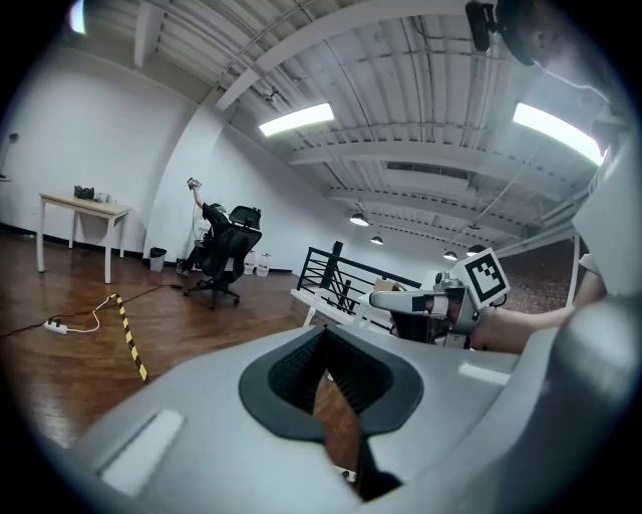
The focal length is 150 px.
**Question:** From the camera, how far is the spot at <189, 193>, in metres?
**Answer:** 1.813 m

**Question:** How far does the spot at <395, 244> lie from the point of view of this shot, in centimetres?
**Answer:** 536.4 cm

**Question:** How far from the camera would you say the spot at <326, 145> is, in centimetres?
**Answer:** 263.0 cm

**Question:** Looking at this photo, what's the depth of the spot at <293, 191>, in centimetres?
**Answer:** 368.9 cm

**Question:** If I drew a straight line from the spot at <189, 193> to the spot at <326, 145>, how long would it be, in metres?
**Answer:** 2.594 m

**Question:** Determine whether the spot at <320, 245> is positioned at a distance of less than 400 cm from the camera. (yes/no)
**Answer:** no

